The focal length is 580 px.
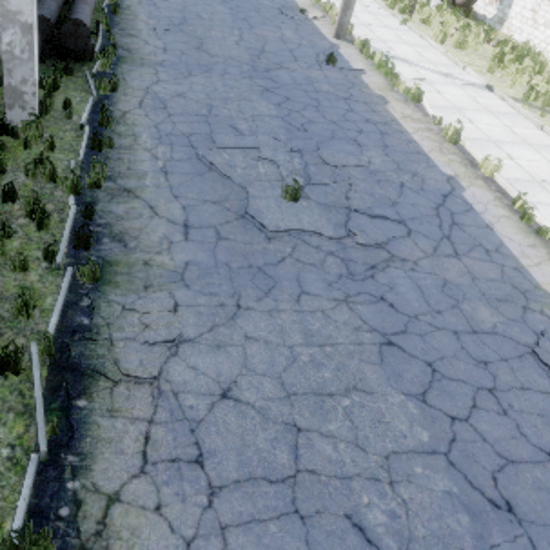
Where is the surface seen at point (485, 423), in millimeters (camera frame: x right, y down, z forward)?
(2473, 1741, 7734)

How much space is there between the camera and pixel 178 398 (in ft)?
22.5

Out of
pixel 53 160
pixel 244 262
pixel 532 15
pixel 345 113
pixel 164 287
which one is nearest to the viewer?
pixel 164 287

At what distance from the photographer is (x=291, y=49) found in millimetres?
18287

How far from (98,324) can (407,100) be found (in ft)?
40.1

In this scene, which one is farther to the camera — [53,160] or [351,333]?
[53,160]

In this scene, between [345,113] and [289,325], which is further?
[345,113]

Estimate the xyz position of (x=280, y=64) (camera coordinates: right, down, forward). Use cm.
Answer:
(11, -634, 1696)

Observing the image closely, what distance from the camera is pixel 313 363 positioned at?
7797mm

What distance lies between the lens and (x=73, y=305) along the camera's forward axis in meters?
7.53

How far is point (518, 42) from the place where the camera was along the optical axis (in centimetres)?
2468

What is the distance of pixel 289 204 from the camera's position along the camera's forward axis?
10.7 m

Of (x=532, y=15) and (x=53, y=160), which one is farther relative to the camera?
(x=532, y=15)

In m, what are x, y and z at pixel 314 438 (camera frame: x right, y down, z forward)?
(0.39, 1.79, 6.92)

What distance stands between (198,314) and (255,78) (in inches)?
380

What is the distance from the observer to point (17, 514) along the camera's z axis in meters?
5.24

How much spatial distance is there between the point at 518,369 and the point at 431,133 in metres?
7.90

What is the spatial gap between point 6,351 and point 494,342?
667 cm

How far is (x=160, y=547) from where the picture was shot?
18.2 feet

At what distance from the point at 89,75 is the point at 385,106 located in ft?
25.8

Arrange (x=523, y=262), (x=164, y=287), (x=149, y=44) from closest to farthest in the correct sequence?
(x=164, y=287)
(x=523, y=262)
(x=149, y=44)

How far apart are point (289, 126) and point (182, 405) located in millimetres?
8531

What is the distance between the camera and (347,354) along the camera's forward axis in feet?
26.5
